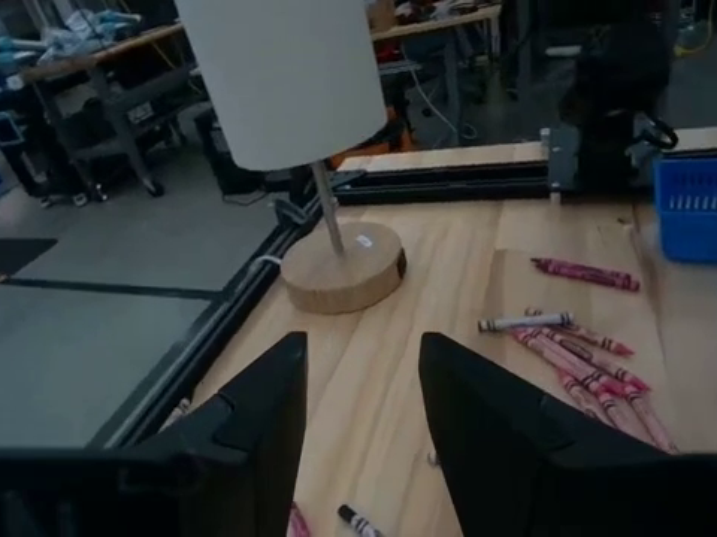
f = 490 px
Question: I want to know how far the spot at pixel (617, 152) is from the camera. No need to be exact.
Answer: approx. 57 centimeters

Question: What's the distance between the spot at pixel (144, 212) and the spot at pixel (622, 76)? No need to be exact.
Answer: approx. 321 centimeters

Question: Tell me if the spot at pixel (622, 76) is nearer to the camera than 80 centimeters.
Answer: yes

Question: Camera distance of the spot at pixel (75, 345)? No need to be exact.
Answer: approx. 205 centimeters

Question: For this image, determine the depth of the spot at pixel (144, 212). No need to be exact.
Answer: approx. 321 centimeters

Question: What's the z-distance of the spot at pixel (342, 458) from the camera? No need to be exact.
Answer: approx. 36 centimeters

